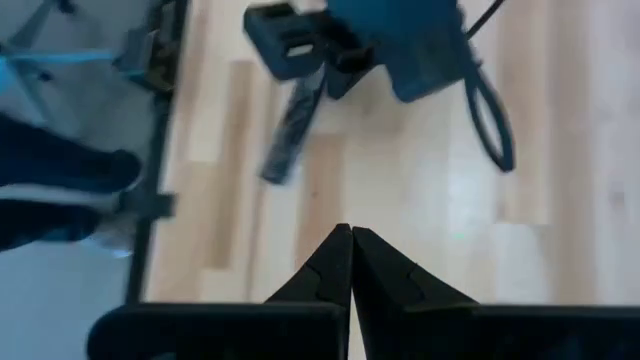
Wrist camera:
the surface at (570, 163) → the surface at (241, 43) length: 34 cm
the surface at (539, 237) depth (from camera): 28 cm
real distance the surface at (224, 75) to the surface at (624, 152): 38 cm
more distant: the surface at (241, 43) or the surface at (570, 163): The surface at (241, 43)
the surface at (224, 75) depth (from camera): 33 cm
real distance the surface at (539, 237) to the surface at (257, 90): 30 cm
